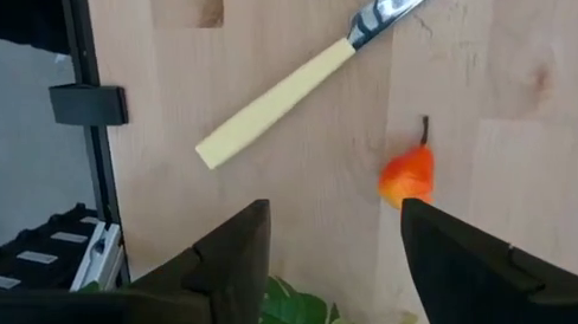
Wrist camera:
### For someone standing behind the camera and looking the same way, is the tiny orange-red fruit at (406, 176) to their left or right?
right

### Which of the image's two halves, right or left, should you print if you want the tiny orange-red fruit at (406, 176) out of the print?
left

